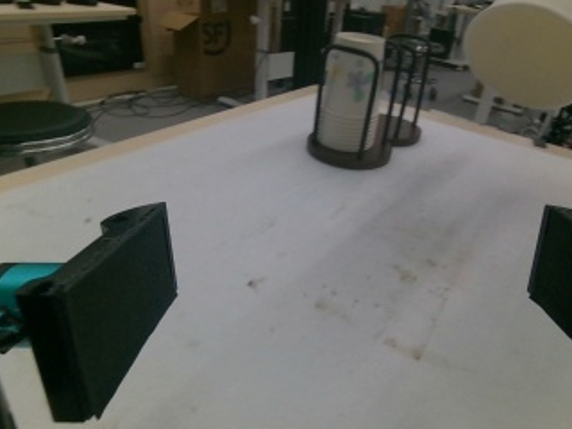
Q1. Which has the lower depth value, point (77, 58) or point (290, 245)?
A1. point (290, 245)

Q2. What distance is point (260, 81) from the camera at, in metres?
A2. 2.30

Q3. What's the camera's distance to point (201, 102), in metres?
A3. 2.58

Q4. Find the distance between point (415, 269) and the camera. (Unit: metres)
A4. 0.30

